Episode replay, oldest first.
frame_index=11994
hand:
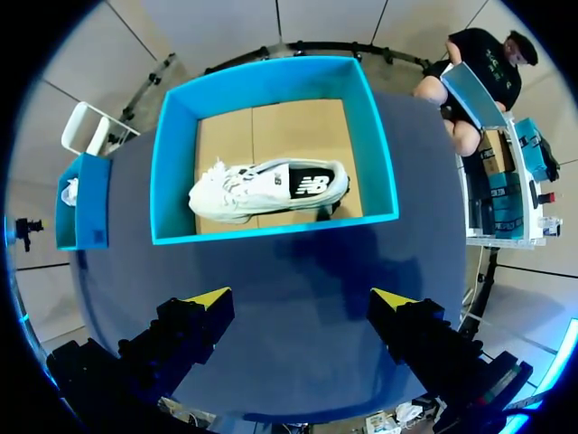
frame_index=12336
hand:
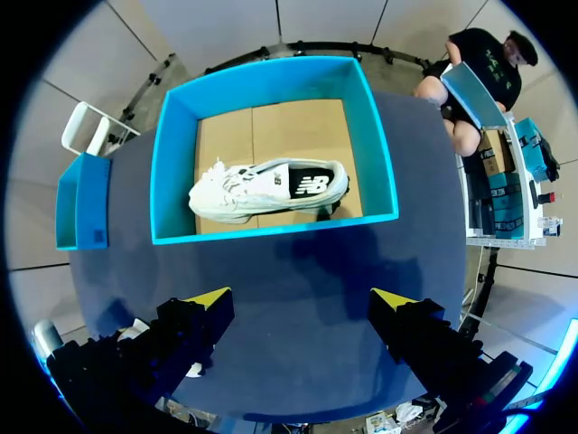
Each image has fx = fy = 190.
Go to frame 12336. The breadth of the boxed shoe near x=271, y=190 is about 3.1 inches.
